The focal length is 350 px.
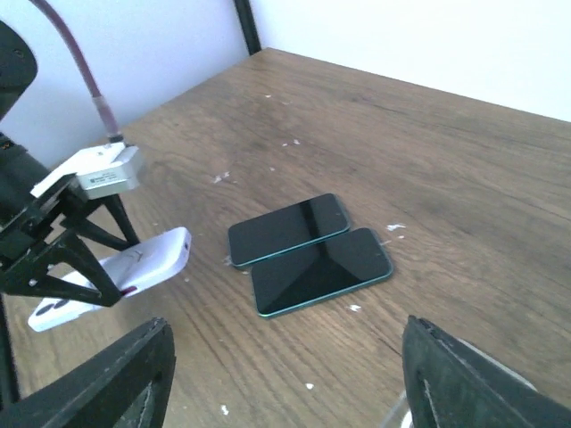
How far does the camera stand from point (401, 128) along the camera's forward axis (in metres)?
0.529

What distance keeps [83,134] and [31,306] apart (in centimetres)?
45.4

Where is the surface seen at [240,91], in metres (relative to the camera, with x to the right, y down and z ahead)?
(-0.093, -0.261, 0.740)

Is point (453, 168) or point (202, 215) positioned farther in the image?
point (202, 215)

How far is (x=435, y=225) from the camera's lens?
0.392m

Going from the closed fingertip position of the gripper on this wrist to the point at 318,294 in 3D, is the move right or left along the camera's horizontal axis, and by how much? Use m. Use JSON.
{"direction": "right", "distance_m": 0.034}

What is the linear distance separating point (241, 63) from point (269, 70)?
0.108 m

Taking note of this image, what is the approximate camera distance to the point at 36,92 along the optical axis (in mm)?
678

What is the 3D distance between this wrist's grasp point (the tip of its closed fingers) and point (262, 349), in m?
0.261

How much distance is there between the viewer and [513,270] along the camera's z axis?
0.334 meters

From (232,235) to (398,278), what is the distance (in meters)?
0.204

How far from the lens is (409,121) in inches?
21.12

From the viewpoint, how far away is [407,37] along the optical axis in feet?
1.870

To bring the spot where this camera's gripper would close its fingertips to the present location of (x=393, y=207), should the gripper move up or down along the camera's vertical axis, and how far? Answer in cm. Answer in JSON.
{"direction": "up", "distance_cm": 4.3}

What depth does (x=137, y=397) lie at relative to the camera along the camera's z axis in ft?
0.250

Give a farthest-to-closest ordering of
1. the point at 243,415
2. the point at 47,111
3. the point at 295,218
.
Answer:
the point at 47,111 → the point at 295,218 → the point at 243,415

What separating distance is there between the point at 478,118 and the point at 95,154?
1.649ft

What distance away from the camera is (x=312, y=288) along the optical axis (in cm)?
36.1

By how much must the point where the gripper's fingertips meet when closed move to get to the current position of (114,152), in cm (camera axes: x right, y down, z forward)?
(-13.4, -8.3, 17.7)

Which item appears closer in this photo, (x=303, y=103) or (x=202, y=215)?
(x=202, y=215)

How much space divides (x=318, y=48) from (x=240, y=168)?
1.249 ft

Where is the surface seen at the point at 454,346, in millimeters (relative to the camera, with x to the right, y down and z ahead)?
(37, 29, 75)

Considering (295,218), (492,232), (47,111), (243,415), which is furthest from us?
(47,111)

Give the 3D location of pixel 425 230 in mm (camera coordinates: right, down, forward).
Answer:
(159, 19, 390)

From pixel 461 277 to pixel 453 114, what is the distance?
294 mm

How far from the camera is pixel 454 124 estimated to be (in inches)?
20.06
